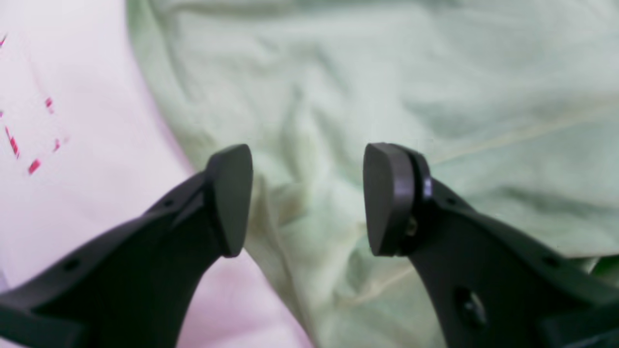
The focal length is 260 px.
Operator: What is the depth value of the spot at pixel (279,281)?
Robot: The spot at pixel (279,281) is at a depth of 0.203m.
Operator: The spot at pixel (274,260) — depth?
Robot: The distance from the camera to the spot at pixel (274,260) is 0.201m.
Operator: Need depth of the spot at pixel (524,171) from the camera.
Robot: Seen from the camera, the spot at pixel (524,171) lies at a depth of 0.168m.
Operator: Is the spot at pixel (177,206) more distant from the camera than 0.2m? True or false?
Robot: false
